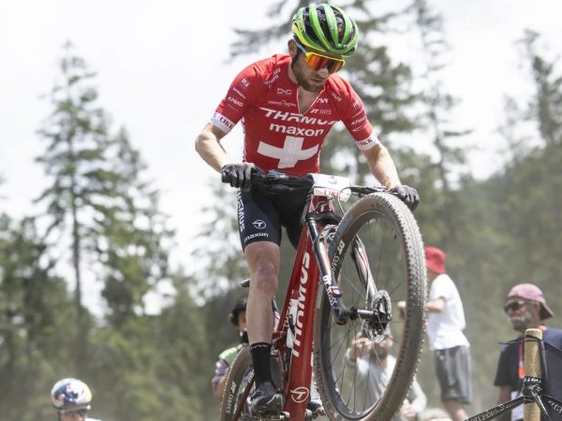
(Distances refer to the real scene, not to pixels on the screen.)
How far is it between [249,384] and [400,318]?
1397 millimetres

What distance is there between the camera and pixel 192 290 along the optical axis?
4989 centimetres

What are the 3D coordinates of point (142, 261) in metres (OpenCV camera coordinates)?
(-7.72, 2.85, 48.28)

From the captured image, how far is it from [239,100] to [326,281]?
1331 millimetres

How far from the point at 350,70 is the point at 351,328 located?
27.8 m

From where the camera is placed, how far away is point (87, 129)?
4116 centimetres

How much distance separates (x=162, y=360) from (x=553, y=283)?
893 inches

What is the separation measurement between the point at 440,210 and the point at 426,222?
501 centimetres

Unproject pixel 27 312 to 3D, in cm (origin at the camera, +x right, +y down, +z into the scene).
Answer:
(-1249, 501, 4243)

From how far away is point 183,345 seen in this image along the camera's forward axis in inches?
1841

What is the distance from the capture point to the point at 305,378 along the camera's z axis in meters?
5.14

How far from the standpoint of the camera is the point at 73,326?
146 feet

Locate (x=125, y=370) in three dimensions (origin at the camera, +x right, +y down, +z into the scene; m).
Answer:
(-7.91, 8.15, 43.80)

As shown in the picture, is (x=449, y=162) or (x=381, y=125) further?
(x=449, y=162)

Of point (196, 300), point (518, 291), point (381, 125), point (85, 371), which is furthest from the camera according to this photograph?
point (196, 300)

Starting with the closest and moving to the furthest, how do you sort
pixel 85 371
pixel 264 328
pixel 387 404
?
pixel 387 404 → pixel 264 328 → pixel 85 371

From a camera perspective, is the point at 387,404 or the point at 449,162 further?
the point at 449,162

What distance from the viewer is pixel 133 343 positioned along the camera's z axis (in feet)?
143

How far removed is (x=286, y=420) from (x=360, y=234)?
1.19m

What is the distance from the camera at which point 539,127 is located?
2154 inches

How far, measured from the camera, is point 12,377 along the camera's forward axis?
140 ft

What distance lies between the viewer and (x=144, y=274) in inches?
1917
